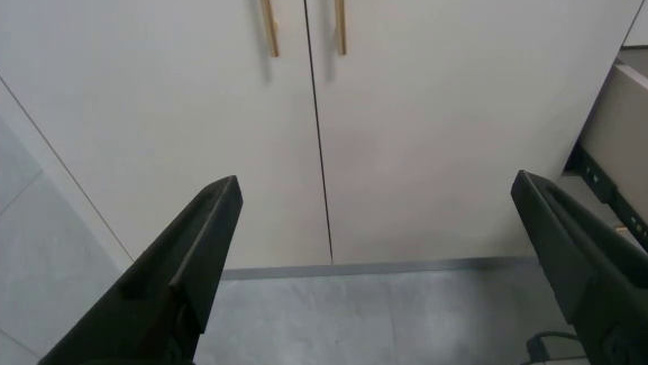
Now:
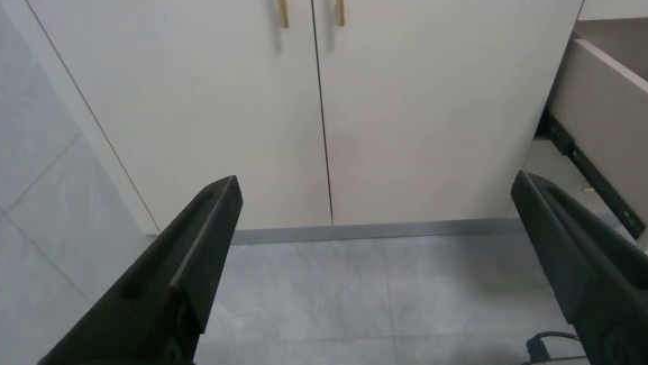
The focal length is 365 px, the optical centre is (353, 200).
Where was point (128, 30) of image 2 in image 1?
[84, 60]
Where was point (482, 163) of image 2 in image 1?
[501, 200]
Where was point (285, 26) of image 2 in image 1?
[274, 55]
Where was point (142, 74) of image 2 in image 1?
[104, 109]
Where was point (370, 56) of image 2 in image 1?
[376, 87]
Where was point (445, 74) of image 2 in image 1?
[464, 106]
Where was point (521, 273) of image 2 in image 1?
[541, 314]
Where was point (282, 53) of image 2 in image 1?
[271, 84]
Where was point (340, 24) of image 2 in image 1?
[341, 51]
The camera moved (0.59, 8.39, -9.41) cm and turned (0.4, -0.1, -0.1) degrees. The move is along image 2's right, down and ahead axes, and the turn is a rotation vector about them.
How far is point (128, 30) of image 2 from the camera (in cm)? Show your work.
Same point in image 1: (84, 60)
Lens distortion: small
With the camera's turn undone = (84, 60) rotated by (-0.4, 0.1, 0.1) degrees = (86, 63)
Parallax in x = 86 - 128 = -42 px
Pixels from centre = 86 - 353 = -267 px
Depth = (focal length · move right - pixels from centre · move ahead) / parallax = (365 · 0.59 - (-267) · (-9.41)) / (-42) = (215.35 - 2512.47) / (-42) = -2297.12 / (-42) = 54.7 cm
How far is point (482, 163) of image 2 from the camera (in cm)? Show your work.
Same point in image 1: (501, 200)
Lens distortion: small
With the camera's turn undone = (501, 200) rotated by (-0.4, 0.1, 0.1) degrees = (502, 203)
Parallax in y = 203 - 163 = 40 px
Pixels from centre = 203 - 200 = 3 px
Depth = (focal length · move down - pixels from centre · move ahead) / parallax = (365 · 8.39 - 3 · (-9.41)) / 40 = (3062.35 - (-28.23)) / 40 = 3090.58 / 40 = 77.3 cm
